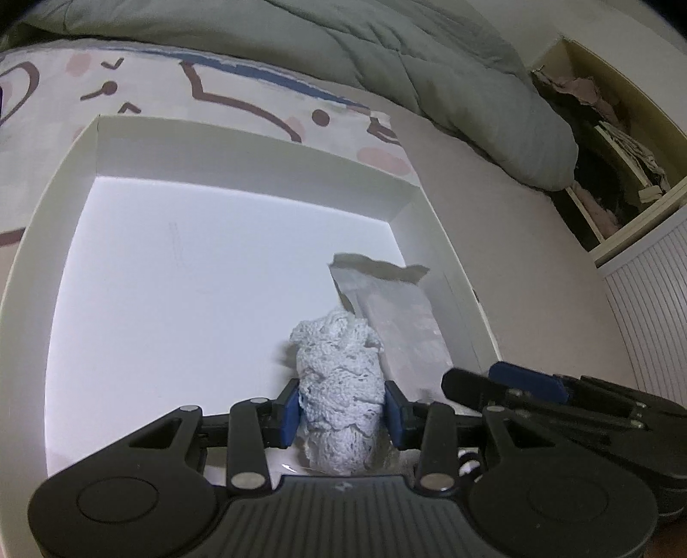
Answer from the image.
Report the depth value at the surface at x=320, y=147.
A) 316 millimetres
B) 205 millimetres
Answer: A
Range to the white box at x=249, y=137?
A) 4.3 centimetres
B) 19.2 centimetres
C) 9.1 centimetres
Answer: B
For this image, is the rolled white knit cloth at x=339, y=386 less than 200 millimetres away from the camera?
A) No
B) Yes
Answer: B
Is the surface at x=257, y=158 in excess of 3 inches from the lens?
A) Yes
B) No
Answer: A
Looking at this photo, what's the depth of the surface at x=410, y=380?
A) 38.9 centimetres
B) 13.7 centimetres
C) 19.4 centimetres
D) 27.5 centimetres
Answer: C
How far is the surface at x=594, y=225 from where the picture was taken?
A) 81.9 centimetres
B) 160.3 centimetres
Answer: A
